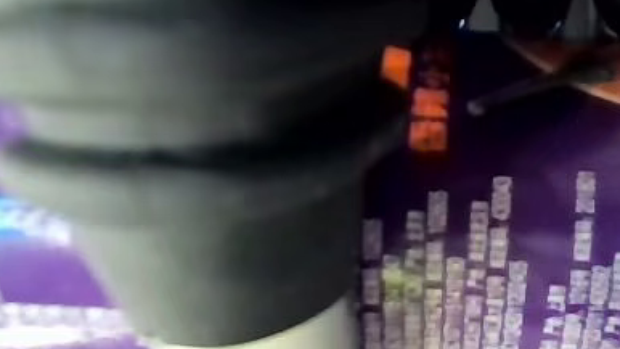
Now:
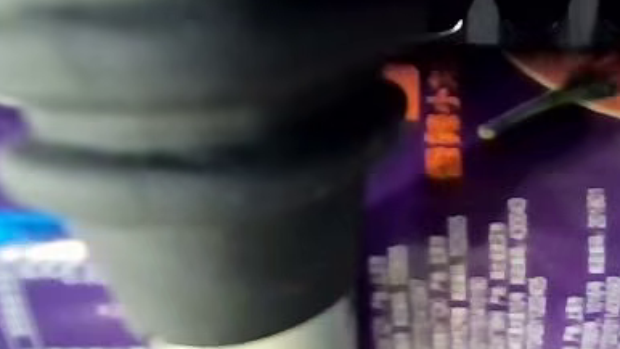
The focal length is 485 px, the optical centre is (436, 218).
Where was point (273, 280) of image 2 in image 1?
on the gripper
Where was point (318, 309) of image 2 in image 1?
on the gripper
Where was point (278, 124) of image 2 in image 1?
on the gripper
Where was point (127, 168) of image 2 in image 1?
on the gripper
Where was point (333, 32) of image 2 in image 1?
on the gripper
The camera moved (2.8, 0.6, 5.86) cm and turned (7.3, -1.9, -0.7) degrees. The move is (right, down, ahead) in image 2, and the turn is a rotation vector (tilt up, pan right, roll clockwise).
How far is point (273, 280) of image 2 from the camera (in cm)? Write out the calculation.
In image 1: it moves with the camera, so can't triangulate
Estimated depth ≈ 5.6 cm
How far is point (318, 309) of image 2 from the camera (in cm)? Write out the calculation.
In image 1: it moves with the camera, so can't triangulate
Estimated depth ≈ 6.2 cm
